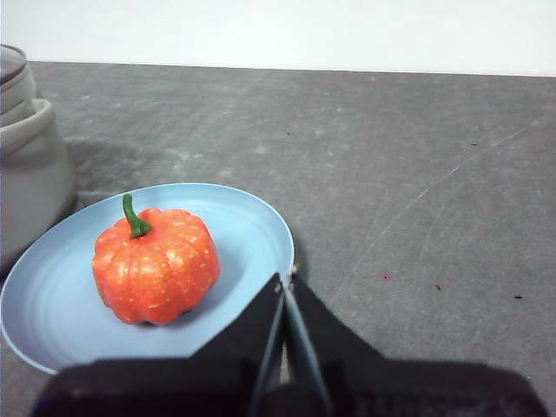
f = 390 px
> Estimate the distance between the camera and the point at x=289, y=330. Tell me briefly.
It's about 10.6 centimeters away.
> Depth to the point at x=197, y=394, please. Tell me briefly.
The depth is 5.2 centimeters.
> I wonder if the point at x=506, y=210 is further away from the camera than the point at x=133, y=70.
No.
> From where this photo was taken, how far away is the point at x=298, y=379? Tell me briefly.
Looks like 9.6 centimeters.
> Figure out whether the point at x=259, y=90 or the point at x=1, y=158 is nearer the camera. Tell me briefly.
It's the point at x=1, y=158.
